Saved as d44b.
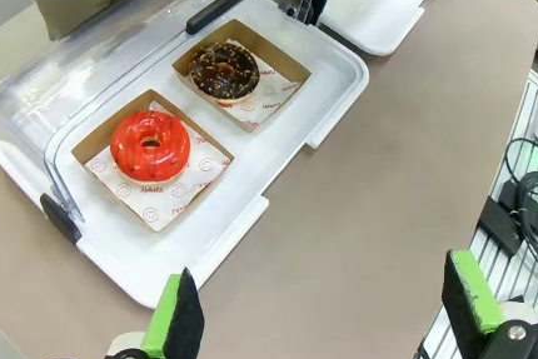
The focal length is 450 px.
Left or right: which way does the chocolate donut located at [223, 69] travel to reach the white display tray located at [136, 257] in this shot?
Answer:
left
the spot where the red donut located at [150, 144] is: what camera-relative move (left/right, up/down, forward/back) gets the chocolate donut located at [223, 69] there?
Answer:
left by 7.5 cm; down by 9.8 cm; back by 8.1 cm
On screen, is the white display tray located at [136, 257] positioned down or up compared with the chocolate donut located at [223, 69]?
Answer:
down
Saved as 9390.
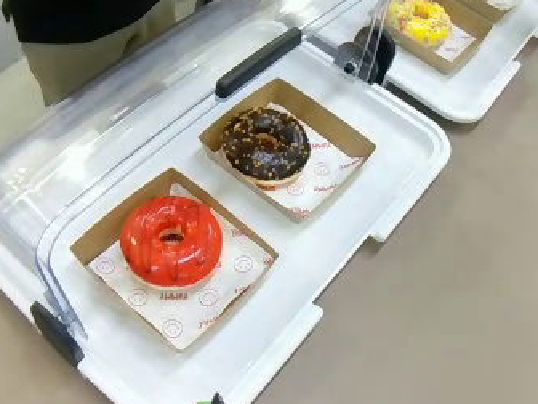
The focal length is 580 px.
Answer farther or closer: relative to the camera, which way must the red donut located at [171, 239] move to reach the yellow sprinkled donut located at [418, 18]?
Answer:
farther
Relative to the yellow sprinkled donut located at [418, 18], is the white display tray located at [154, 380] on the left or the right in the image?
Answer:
left
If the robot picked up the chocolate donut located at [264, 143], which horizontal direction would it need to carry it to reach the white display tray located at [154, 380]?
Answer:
left
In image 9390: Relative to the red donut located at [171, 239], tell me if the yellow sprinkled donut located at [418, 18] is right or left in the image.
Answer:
right
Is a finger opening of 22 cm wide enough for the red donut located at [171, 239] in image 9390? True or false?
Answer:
true
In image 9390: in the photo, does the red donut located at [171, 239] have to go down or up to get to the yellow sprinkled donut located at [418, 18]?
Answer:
up
